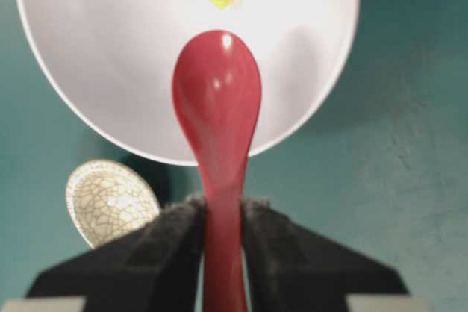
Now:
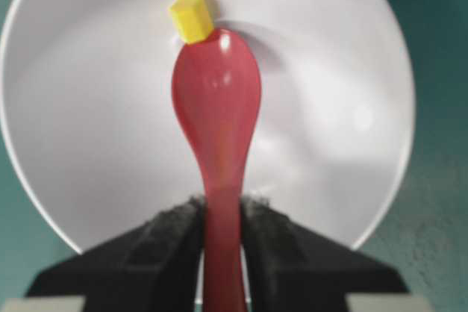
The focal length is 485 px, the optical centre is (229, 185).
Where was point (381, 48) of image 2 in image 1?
out of view
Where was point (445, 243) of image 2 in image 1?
[420, 127]
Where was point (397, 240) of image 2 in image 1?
[376, 127]
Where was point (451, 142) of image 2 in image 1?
[421, 27]
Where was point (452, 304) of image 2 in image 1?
[430, 186]
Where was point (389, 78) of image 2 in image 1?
out of view
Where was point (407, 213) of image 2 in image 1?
[383, 99]
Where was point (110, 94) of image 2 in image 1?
out of view
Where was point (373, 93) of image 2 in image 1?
out of view
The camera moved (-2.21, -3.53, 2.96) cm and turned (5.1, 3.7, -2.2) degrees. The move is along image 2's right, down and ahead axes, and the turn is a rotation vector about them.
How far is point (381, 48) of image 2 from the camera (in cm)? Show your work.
Same point in image 1: out of view, so can't triangulate
Depth ~ 17.1 cm
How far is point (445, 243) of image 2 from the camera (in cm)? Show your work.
Same point in image 1: (420, 127)
Lens distortion: small
With the camera's turn undone = (420, 127) rotated by (-5.1, -3.7, 2.2) degrees = (385, 178)
Parallax in y = 178 - 243 = -65 px
Pixels from centre = 178 - 185 = -7 px
Depth = (focal length * move down - pixels from centre * move ahead) / parallax = (485 * (-3.53) - (-7) * 2.96) / (-65) = (-1712.05 - (-20.72)) / (-65) = -1691.33 / (-65) = 26.0 cm
